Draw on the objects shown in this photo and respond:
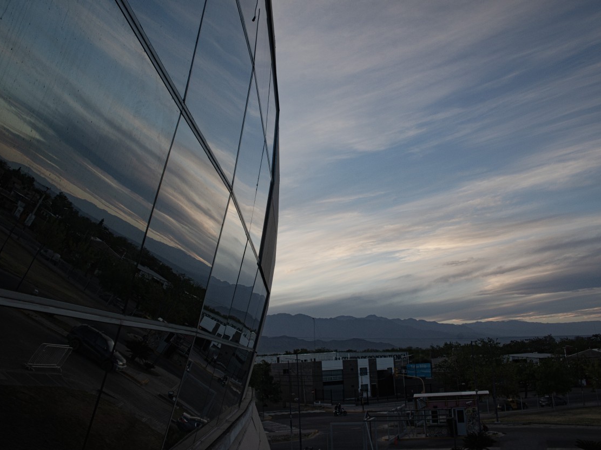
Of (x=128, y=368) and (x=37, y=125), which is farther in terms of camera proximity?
(x=128, y=368)

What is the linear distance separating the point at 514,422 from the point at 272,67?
4559 cm

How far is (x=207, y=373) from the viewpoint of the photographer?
5423 mm

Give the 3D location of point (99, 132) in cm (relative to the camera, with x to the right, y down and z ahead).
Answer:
(-88, -40, 226)

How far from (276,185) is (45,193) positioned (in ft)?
34.7

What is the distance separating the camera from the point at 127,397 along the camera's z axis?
2.96m

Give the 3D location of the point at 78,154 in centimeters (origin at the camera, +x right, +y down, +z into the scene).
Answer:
(-90, -29, 211)

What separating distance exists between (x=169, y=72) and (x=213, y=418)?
4.18m

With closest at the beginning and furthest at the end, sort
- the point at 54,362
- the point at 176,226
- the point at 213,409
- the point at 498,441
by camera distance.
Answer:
the point at 54,362, the point at 176,226, the point at 213,409, the point at 498,441

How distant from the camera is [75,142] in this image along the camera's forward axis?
207cm

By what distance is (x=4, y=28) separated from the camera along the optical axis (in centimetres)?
159

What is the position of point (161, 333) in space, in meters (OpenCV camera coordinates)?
(-0.97, 0.76, 3.64)

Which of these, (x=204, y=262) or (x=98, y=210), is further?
(x=204, y=262)

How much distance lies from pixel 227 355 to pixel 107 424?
427cm

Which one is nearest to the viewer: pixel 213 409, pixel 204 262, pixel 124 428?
pixel 124 428

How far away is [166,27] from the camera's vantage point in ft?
9.72

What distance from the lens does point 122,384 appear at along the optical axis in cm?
287

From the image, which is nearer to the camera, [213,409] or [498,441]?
[213,409]

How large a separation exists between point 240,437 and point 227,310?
2.19 metres

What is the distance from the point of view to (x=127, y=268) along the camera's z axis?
2.80 meters

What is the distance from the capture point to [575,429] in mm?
38764

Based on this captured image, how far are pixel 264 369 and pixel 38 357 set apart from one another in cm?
7711

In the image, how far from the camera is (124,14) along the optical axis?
2.41 m
